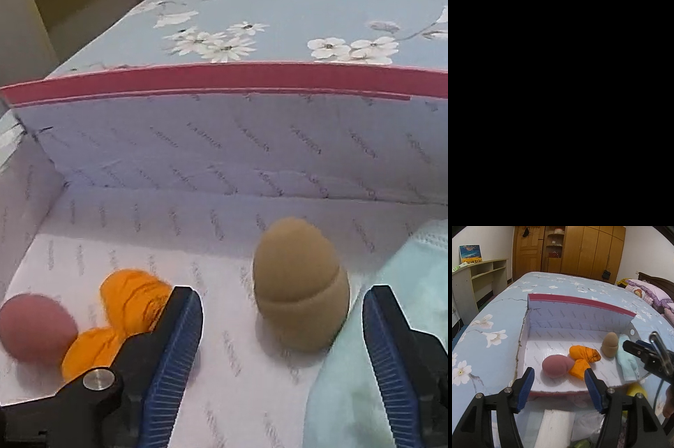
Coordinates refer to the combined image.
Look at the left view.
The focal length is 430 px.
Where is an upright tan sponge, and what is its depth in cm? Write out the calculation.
Position in the image: (300, 294)
Endpoints: (257, 305), (343, 266)
Apparent span = √((343 - 257)² + (305 - 266)²) = 94 px
Real span ≈ 3.8 cm
Depth = focal length · real span / apparent span = 430 · 3.8 / 94 = 17.4 cm
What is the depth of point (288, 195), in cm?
24.1
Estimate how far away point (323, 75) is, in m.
0.171
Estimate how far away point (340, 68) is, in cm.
16.6
